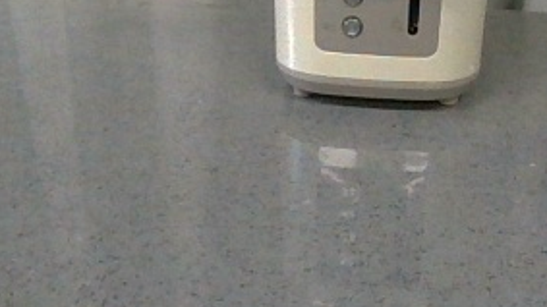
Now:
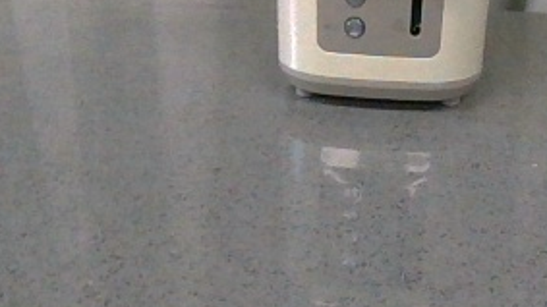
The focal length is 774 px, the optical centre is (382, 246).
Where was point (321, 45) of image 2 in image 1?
[319, 44]
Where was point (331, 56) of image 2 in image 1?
[329, 56]
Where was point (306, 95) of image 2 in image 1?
[303, 95]
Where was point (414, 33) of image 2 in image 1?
[412, 33]
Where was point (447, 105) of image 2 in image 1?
[445, 104]
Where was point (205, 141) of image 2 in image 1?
[203, 141]
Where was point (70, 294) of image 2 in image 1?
[67, 294]
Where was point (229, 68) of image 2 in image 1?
[226, 68]
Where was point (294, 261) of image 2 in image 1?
[292, 261]
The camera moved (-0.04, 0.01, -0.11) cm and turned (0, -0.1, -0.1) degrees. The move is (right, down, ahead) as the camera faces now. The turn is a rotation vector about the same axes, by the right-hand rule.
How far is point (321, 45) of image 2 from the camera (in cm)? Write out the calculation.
Match in image 1: (319, 44)
Lens distortion: small
Corrected for the turn = (319, 44) rotated by (0, 0.1, 0.1) degrees = (321, 44)
Parallax in y = 44 - 45 = -1 px, too small to triangulate
Estimated depth ≈ 53.1 cm
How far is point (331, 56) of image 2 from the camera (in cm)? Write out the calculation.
Match in image 1: (329, 56)
Lens distortion: small
Corrected for the turn = (329, 56) rotated by (0, 0.1, 0.1) degrees = (331, 56)
Parallax in x = 331 - 331 = 0 px, too small to triangulate
Estimated depth ≈ 53.4 cm
